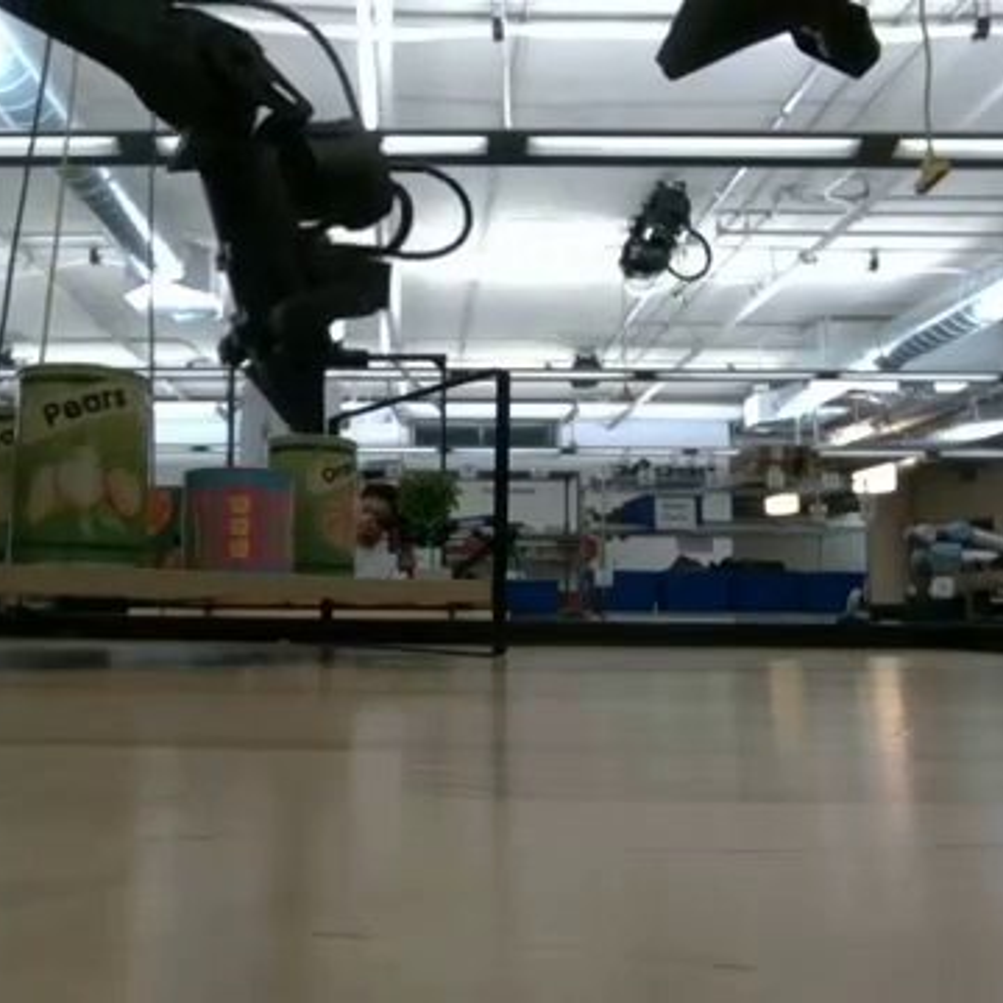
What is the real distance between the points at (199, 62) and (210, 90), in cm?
1.7
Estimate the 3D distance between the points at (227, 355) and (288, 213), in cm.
12.0
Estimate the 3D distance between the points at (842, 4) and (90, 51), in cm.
44.4
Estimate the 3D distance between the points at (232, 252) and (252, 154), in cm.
6.4
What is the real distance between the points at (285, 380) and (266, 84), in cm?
19.0
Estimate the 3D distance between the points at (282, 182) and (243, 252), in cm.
5.6
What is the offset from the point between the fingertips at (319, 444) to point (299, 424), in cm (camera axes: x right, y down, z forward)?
-1.2, -1.3, -1.4
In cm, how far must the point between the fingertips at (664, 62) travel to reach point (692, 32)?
2.3
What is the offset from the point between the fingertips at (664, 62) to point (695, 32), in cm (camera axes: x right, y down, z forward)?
1.0, -0.6, -2.0
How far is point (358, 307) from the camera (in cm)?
55.2
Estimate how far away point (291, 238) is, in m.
0.605
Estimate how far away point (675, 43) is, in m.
0.482
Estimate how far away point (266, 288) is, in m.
0.600
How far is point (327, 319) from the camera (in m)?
0.545
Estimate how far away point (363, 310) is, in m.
0.554
